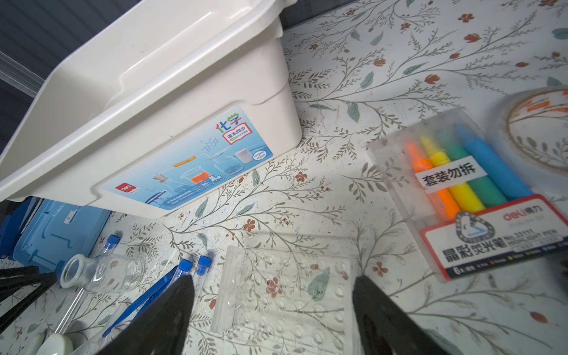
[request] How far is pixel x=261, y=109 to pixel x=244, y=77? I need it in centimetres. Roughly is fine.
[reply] Just about 4 cm.
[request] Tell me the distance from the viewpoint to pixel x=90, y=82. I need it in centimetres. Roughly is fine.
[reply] 32 cm or so.
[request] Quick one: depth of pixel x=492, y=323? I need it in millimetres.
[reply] The camera is 150 mm from pixel x=492, y=323.
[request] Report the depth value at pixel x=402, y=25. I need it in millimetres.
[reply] Looks like 308 mm.
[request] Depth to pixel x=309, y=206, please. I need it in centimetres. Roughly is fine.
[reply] Around 24 cm.
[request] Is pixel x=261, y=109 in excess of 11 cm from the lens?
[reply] Yes.
